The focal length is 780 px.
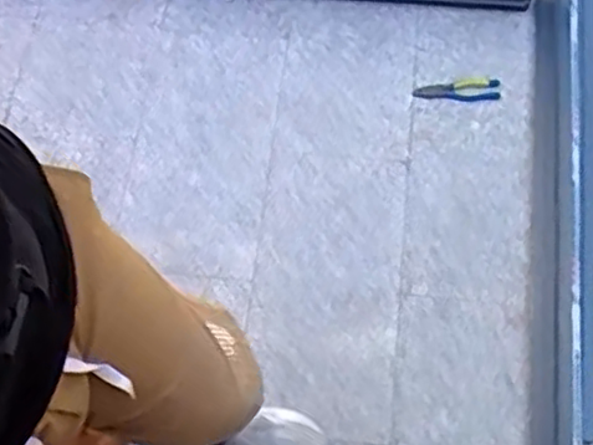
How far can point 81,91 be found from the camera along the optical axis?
1767mm

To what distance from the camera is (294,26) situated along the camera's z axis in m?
1.800

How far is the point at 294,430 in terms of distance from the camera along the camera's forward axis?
1338 mm

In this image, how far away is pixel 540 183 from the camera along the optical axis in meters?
1.590

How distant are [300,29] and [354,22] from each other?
0.432ft

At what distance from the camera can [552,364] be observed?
1.429 m

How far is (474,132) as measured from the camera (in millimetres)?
1666

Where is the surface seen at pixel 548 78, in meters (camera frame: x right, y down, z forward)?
(0.557, -0.317, 1.686)

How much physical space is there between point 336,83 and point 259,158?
0.831 ft

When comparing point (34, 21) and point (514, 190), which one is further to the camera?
point (34, 21)

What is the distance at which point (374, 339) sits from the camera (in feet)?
4.895

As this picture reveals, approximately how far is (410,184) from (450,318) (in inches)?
11.92

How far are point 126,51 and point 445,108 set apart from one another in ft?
2.480

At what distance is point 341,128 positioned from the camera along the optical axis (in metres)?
1.691

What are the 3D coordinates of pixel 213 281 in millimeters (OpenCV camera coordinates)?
(-169, 120, 1596)

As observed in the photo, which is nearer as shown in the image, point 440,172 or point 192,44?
point 440,172

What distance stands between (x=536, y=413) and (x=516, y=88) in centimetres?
70.0

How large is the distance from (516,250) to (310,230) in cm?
42.0

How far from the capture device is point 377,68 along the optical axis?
1764mm

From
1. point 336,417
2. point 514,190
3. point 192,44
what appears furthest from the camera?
point 192,44

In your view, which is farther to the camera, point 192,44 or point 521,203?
point 192,44

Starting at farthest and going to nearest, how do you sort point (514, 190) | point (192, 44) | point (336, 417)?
point (192, 44) > point (514, 190) > point (336, 417)

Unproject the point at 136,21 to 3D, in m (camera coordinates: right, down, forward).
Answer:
(-0.384, -0.482, 1.875)
